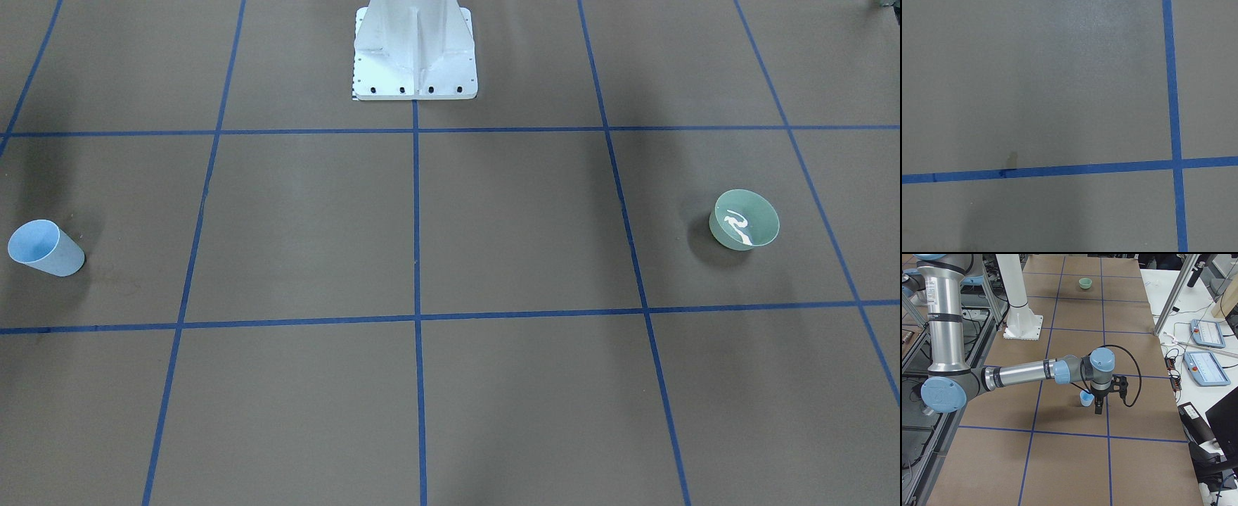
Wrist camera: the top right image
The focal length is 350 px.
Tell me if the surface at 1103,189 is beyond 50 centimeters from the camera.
No.

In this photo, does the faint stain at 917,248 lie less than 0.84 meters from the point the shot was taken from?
Yes.

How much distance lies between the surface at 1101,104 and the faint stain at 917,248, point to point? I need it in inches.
10.0 inches.

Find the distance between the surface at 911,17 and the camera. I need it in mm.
417 millimeters.

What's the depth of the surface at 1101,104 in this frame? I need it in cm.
38.2 centimeters.

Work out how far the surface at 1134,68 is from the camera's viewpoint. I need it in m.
0.383 meters.

